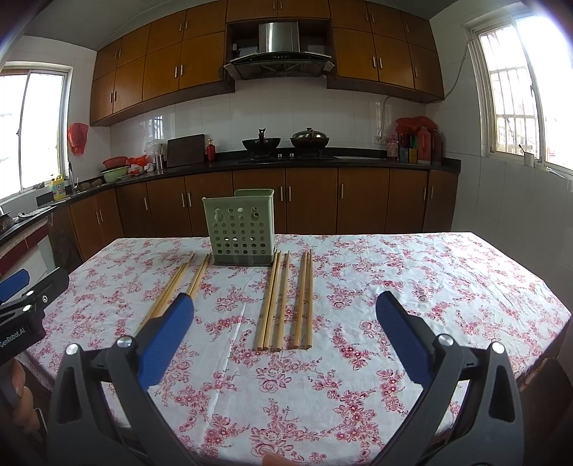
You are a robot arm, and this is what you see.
Query: Please estimate how far the point at (195, 99) lies from the point at (313, 66). Report lengths in m.
Result: approximately 1.17 meters
Query: Please estimate how far the point at (255, 133) lies from the point at (406, 73). Report lengths in m.
Result: approximately 1.53 meters
Query: Please estimate how far the point at (387, 377) lies from the point at (416, 332). Report lengths in m.
Result: approximately 0.18 meters
Query: I need to know: is the point at (195, 99) nearer the camera than the point at (387, 377) is?
Result: nope
Query: Which is at a greater distance from the camera, the point at (313, 66) or the point at (403, 389)?
Result: the point at (313, 66)
Query: I'd like the distance from the camera to the point at (416, 332). Report lengths in m.
Result: approximately 0.07 meters
